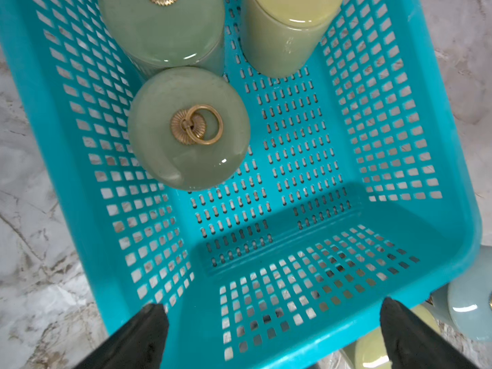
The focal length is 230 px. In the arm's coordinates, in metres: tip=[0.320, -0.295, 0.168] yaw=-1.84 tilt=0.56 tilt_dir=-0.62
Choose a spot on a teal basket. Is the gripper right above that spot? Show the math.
Teal basket: pixel (272, 259)
Spot straight below the gripper: (244, 242)
Gap right in the picture: about 0.028 m
Gap up in the picture: about -0.016 m
Picture right, in the arm's axes = (cos(yaw), sin(yaw)) = (cos(-1.84), sin(-1.84)) = (-0.266, -0.964)
Picture up, in the arm's axes = (-sin(yaw), cos(yaw)) = (0.964, -0.266)
Move = gap right * picture right + gap up * picture up = 0.028 * (-0.266, -0.964) + (-0.016) * (0.964, -0.266) = (-0.023, -0.023) m
Target = tip + move = (0.320, -0.295) + (-0.023, -0.023) = (0.297, -0.318) m
Length of the move = sqrt((-0.023)^2 + (-0.023)^2) = 0.033 m
Lined up (within 0.02 m)? 0.033 >= 0.02, so no
